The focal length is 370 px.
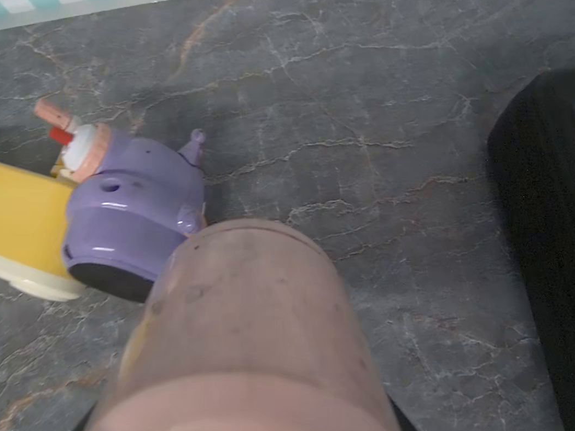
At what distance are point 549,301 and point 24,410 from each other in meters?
0.298

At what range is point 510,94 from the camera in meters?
0.248

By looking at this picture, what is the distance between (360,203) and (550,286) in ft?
0.324

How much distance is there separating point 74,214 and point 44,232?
0.044 meters

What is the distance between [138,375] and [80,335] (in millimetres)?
202

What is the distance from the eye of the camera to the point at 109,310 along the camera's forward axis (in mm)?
229

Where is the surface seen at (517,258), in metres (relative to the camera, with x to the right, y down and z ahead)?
(0.123, 0.021, 0.215)

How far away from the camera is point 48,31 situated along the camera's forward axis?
311mm

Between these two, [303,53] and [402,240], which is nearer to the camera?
[402,240]

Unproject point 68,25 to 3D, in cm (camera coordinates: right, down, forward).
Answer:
(-20.1, -16.2, 31.1)

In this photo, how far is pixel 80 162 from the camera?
18.1 cm

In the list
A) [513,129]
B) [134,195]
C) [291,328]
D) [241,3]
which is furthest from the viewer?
[241,3]

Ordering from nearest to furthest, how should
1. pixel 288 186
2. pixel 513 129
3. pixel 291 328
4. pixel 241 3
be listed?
pixel 291 328, pixel 513 129, pixel 288 186, pixel 241 3

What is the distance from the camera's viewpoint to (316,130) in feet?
0.826

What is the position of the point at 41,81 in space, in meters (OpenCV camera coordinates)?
(-0.213, -0.108, 0.292)

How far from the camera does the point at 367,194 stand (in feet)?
0.774

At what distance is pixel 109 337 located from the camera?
0.224 metres

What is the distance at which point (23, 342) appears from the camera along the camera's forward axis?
0.748 feet

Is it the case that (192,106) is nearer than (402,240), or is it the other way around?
(402,240)

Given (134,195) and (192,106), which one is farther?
(192,106)

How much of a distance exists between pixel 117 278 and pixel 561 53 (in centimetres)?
29.8

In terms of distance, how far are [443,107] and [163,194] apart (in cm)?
18.5

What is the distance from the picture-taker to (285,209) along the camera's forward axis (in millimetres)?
238
